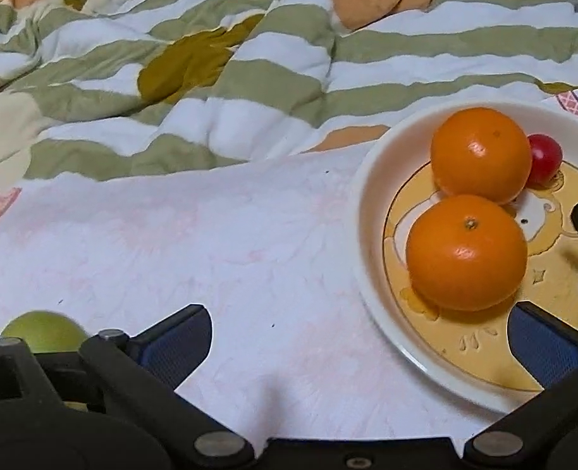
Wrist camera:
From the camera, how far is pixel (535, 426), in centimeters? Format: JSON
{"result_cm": 6}
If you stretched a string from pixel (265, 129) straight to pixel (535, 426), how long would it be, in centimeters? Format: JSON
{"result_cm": 51}
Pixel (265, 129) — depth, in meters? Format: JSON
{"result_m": 0.55}
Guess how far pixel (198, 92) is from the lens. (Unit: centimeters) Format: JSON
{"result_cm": 58}
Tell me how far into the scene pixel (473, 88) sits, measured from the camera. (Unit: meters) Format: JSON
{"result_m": 0.54}
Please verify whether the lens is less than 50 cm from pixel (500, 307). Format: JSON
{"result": true}
